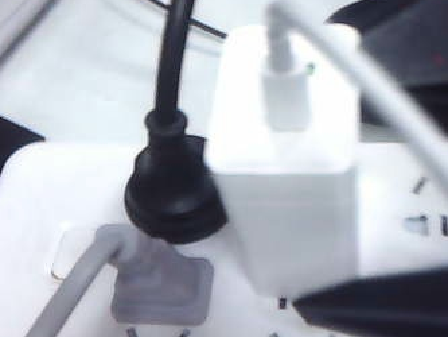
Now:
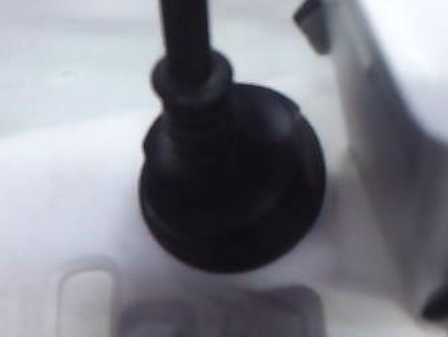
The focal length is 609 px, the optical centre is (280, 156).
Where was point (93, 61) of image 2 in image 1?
[127, 93]
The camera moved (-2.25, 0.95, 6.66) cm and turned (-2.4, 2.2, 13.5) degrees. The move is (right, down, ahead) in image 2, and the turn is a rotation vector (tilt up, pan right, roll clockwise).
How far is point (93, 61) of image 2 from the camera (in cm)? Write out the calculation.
Same point in image 1: (127, 93)
Lens distortion: small
Corrected for the turn = (127, 93) rotated by (2.4, -2.2, -13.5) degrees = (88, 107)
Disparity in y = 107 - 61 = 46 px
Pixels from centre = 107 - 156 = -49 px
Depth = (focal length · move down - pixels from centre · move ahead) / disparity = (609 · 0.95 - (-49) · 6.66) / 46 = (578.55 - (-326.34)) / 46 = 904.89 / 46 = 19.7 cm
